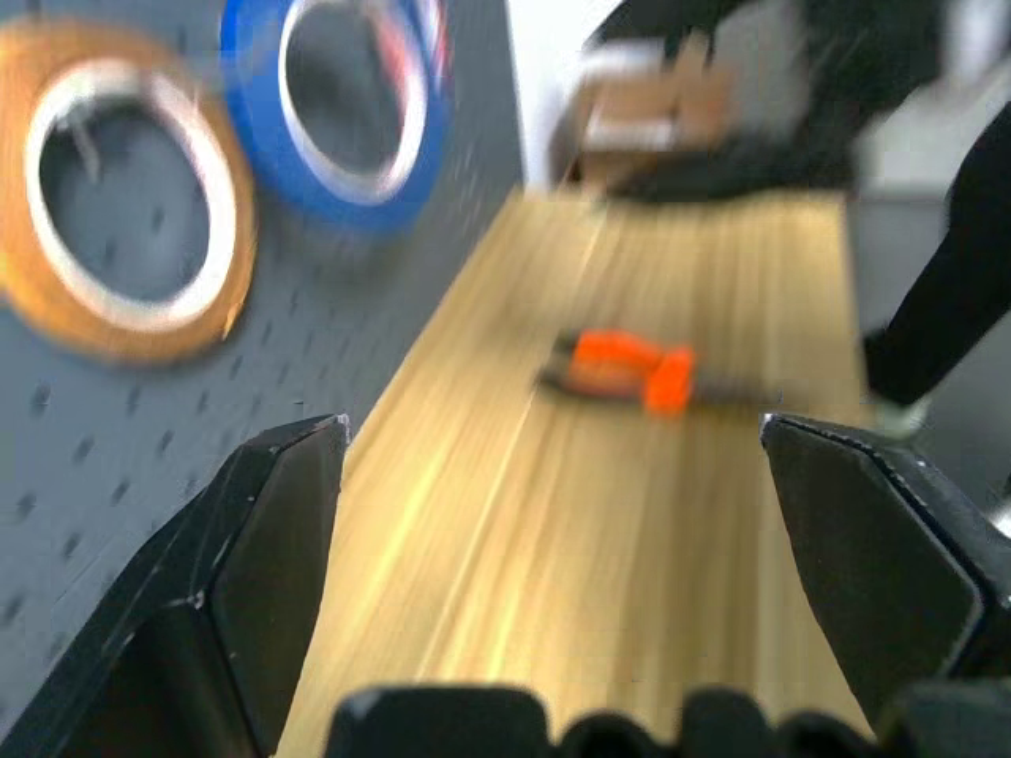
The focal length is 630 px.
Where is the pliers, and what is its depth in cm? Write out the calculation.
Location: (620, 367)
Endpoints: (554, 353), (771, 403)
Apparent size = sqrt((771 - 554)^2 + (403 - 353)^2) = 223 px
True size ≈ 13.3 cm
Distance = focal length * true size / apparent size = 630 * 13.3 / 223 = 37.6 cm
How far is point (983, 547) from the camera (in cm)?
6.3
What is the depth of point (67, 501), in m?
0.206
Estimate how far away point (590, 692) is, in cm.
25.2
